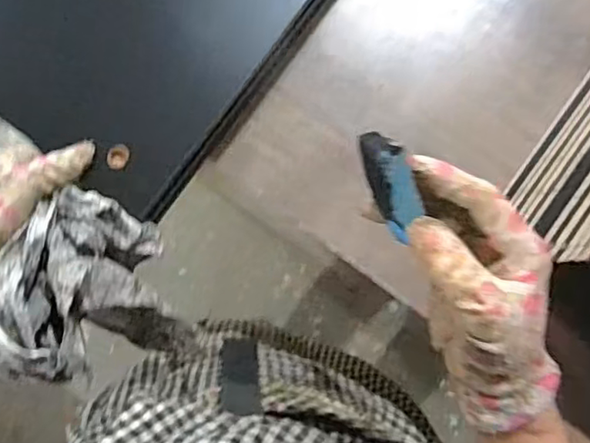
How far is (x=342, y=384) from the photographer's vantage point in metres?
0.574

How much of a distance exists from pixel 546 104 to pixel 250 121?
10.06 inches

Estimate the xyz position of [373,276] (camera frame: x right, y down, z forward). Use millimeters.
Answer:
(64, 44, 503)

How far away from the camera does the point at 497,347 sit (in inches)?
12.54

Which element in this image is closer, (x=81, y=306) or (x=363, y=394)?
(x=81, y=306)

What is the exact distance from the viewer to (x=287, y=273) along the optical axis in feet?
4.583

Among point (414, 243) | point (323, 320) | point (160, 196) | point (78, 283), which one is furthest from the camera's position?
point (323, 320)

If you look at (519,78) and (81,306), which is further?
(519,78)

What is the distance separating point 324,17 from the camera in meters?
0.543

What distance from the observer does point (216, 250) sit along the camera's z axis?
4.586ft

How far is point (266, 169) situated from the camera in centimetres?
51.7

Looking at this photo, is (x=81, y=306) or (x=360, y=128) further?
(x=360, y=128)

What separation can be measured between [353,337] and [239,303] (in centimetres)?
26.5

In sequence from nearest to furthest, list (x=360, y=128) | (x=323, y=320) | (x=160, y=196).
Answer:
(x=160, y=196)
(x=360, y=128)
(x=323, y=320)

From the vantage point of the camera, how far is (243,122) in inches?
20.43

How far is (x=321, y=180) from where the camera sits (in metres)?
0.516

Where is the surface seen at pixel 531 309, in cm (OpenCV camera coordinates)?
(12.3, 4.6, 32.9)

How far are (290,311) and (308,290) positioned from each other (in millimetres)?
65

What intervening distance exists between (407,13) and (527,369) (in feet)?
1.102

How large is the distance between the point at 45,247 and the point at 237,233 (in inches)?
39.45

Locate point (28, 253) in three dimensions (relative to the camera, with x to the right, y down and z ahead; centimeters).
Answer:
(-16.7, 2.0, 37.8)

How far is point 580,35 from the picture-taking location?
54.6 centimetres

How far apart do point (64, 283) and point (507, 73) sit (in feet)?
1.327
